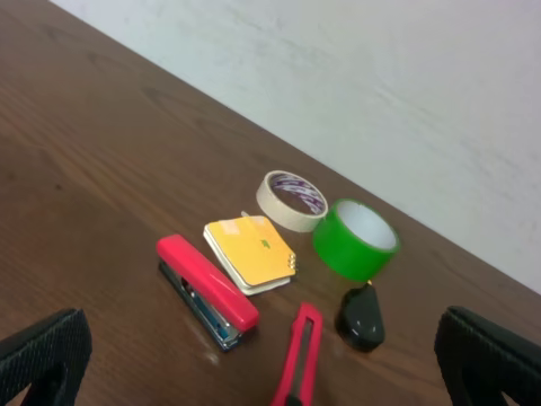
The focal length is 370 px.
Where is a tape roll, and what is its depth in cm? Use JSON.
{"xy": [355, 237], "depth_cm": 38.4}
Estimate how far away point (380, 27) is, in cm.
51.0
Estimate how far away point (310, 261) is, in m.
0.404
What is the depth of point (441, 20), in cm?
48.3
